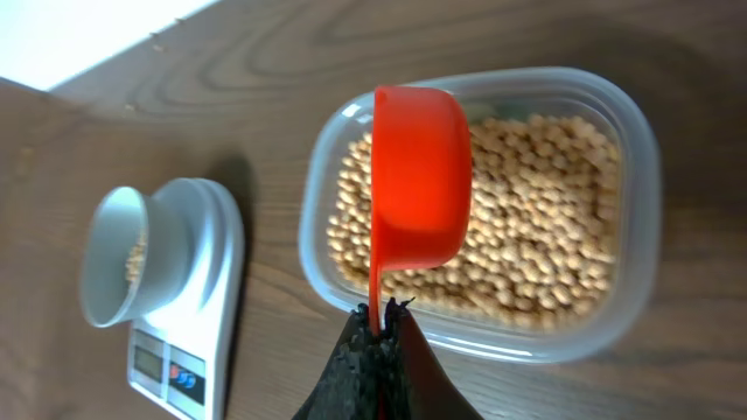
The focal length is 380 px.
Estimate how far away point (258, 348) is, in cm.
32.1
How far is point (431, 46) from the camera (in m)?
0.28
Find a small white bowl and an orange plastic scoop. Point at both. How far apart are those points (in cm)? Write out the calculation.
Small white bowl: pixel (131, 215), depth ≈ 36.3 cm
Orange plastic scoop: pixel (421, 155), depth ≈ 9.9 cm
Offset across the image ≈ 24.4 cm
Depth offset = 36.3 - 9.9 = 26.4 cm
Distance = sqrt(offset across the image^2 + depth offset^2) = sqrt(24.4^2 + 26.4^2) = 35.9 cm
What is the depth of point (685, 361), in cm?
16.6
